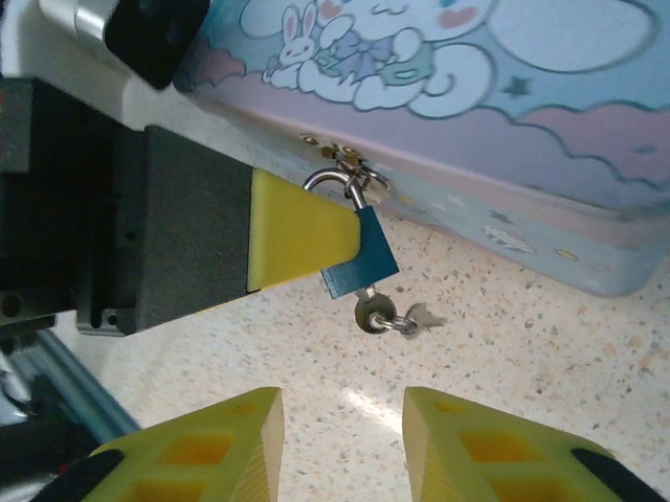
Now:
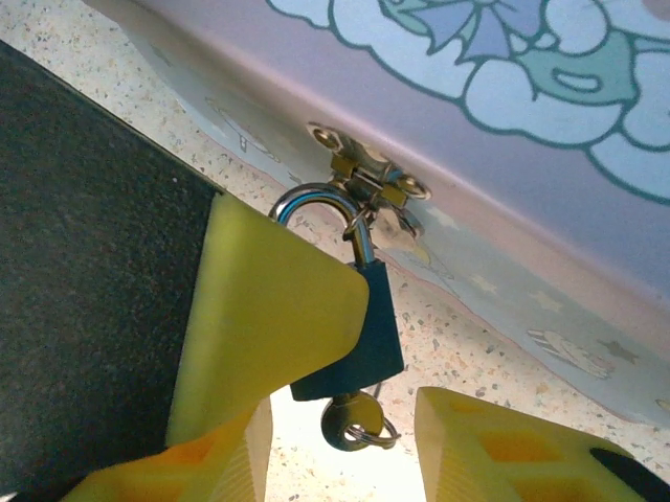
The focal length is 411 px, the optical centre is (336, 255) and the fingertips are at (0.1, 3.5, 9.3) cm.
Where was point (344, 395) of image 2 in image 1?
[362, 295]
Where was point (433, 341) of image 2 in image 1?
[481, 288]
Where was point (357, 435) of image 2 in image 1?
[382, 322]
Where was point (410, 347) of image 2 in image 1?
[463, 298]
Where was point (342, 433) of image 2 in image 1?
[370, 322]
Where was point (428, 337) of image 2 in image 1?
[476, 286]
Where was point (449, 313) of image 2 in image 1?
[489, 262]
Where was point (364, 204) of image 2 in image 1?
[353, 174]
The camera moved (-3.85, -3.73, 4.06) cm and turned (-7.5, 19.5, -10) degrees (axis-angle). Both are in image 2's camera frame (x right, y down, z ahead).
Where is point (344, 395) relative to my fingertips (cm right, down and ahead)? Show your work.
Same point in image 1: (362, 295)
Lens distortion: small
With the camera's turn undone = (362, 295) rotated by (7.5, -19.5, 10) degrees = (217, 233)
Shift in y = 233 - 395 = -162 px
Pixels from centre = 233 - 255 = -22 px
Depth = (focal length * move down - pixels from centre * move ahead) / shift = (411 * (-3.73) - (-22) * 4.06) / (-162) = (-1533.03 - (-89.32)) / (-162) = -1443.71 / (-162) = 8.9 cm
Right of the camera = (x - centre x) * depth / focal length = (344 - 336) * 8.9 / 411 = 0.2 cm
Down from the camera = (y - centre y) * depth / focal length = (395 - 255) * 8.9 / 411 = 3.0 cm
From the fingertips = (right, down, depth) - fingertips = (0.2, 3.0, 8.9) - (0.1, 3.5, 9.3) = (0.1, -0.5, -0.4) cm
Would closing now pinch that exact spot? yes
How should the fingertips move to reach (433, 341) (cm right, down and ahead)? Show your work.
Same point in image 1: (481, 288)
Lens distortion: small
With the camera's turn undone = (481, 288) rotated by (7.5, -19.5, 10) degrees = (333, 245)
Shift in x = 333 - 433 = -100 px
Pixels from centre = 333 - 336 = -3 px
Depth = (focal length * move right - pixels from centre * move ahead) / shift = (411 * (-3.85) - (-3) * 4.06) / (-100) = (-1582.35 - (-12.18)) / (-100) = -1570.17 / (-100) = 15.7 cm
Right of the camera = (x - centre x) * depth / focal length = (433 - 336) * 15.7 / 411 = 3.7 cm
Down from the camera = (y - centre y) * depth / focal length = (341 - 255) * 15.7 / 411 = 3.3 cm
From the fingertips = (right, down, depth) - fingertips = (3.7, 3.3, 15.7) - (0.1, 3.5, 9.3) = (3.6, -0.2, 6.4) cm
Would closing now pinch that exact spot? no
